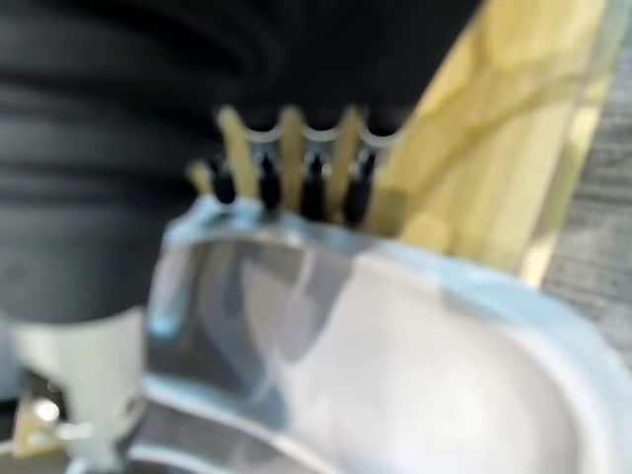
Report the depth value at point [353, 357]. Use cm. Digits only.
14.7

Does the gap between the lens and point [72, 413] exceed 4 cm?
yep

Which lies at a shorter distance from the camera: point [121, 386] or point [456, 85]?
point [121, 386]

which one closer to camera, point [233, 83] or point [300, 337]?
point [233, 83]

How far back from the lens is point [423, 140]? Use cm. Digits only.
16.1

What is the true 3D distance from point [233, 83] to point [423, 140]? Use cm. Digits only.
12.7

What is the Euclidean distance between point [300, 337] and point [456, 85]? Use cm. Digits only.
14.8

